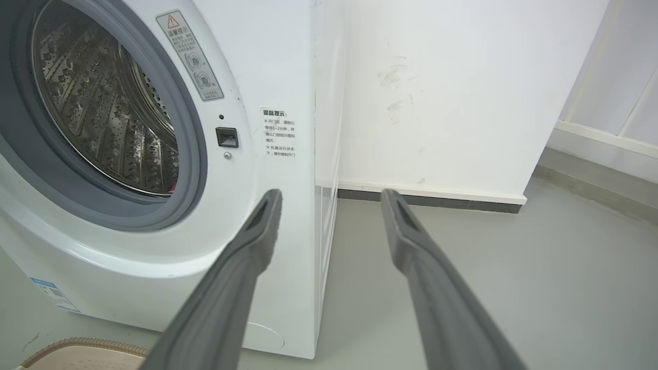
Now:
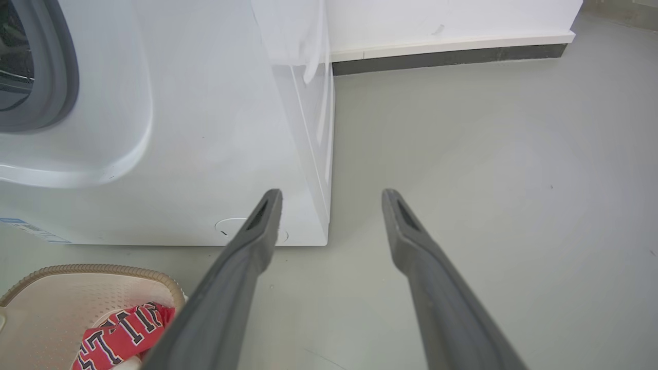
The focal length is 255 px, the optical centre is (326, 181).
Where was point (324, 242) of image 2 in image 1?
[311, 355]
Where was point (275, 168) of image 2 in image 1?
[297, 291]
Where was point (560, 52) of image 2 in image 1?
[517, 209]
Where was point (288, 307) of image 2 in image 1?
out of view
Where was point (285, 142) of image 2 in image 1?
[310, 276]
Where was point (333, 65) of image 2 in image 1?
[338, 190]
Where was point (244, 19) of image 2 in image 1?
[310, 219]
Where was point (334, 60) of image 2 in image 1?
[340, 187]
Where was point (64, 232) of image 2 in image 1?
[83, 303]
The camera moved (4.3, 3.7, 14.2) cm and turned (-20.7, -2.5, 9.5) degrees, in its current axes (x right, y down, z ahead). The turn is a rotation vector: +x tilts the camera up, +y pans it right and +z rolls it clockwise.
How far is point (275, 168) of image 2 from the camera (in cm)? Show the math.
Same point in image 1: (297, 291)
Lens distortion: small
With the camera's turn undone = (297, 291) rotated by (20.7, 2.5, -9.5) degrees = (320, 195)
Parallax in x = 320 - 275 = 45 px
Pixels from centre = 320 - 326 = -6 px
Depth = (focal length * move right - pixels from centre * move ahead) / parallax = (255 * 4.3 - (-6) * 14.2) / 45 = (1096.5 - (-85.2)) / 45 = 1181.7 / 45 = 26.3 cm
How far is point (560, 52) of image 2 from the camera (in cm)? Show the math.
Same point in image 1: (517, 209)
Lens distortion: too large to triangulate
Depth by eye ≈ 70.8 cm
